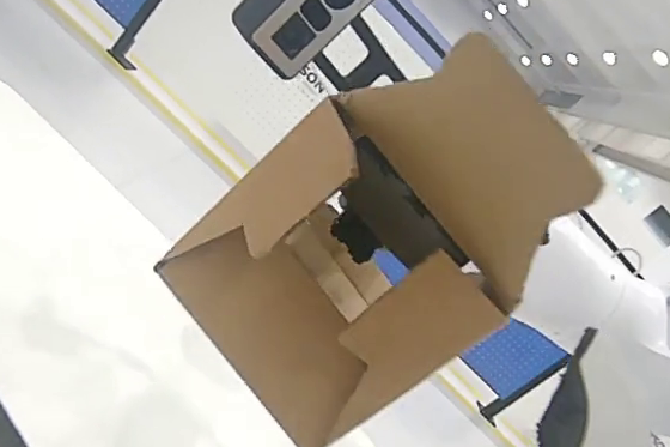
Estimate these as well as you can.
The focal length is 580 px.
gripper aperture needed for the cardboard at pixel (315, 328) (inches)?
3.1 inches

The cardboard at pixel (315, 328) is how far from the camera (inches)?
7.1 inches

